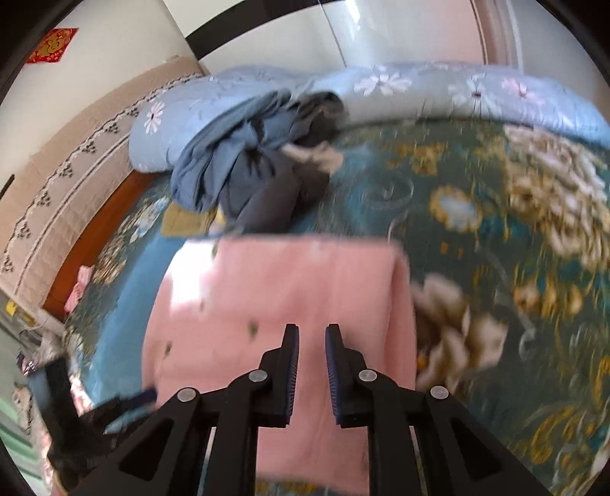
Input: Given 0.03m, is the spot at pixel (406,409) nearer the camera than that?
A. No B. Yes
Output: A.
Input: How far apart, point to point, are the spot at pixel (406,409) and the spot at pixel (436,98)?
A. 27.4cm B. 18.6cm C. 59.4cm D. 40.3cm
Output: C.
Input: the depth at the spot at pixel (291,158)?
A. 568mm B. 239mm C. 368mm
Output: C.
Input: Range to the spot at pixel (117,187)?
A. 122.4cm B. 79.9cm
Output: B.
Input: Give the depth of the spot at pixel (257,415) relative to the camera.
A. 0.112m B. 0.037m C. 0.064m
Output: C.
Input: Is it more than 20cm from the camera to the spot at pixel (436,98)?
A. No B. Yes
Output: B.
